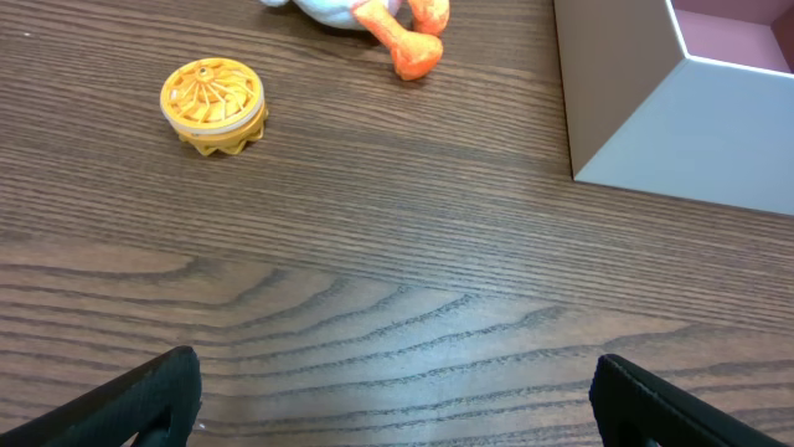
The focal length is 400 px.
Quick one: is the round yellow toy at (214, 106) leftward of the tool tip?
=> Yes.
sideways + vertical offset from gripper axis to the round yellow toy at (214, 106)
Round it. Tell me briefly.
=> The gripper should go 9 centimeters left and 4 centimeters up.
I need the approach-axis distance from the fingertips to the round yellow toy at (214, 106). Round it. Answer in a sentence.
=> The forward distance from the fingertips along the gripper's axis to the round yellow toy at (214, 106) is 14 centimeters.
